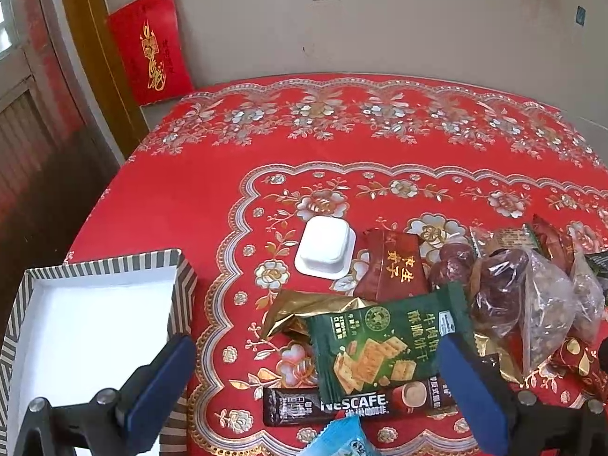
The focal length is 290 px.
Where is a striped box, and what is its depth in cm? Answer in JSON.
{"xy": [85, 350], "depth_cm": 18.2}
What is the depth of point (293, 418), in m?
0.15
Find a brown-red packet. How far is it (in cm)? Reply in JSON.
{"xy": [394, 270], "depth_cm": 19.0}
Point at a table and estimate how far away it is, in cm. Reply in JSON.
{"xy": [367, 154], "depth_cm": 30.9}
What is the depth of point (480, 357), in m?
0.08
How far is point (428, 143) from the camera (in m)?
0.32
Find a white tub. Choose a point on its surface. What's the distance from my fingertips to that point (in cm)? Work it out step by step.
Where the fingertips would meet: at (314, 326), depth ≈ 13.1 cm
White tub: at (324, 248), depth ≈ 21.3 cm
Forward = object depth − fingertip depth = 21.3 − 13.1 = 8.2 cm
Right of the fingertips ≈ 0.7 cm
Down from the fingertips ≈ -3.7 cm
Distance = √(forward² + right² + down²) = √(8.2² + 0.7² + (-3.7)²) = 9.0 cm
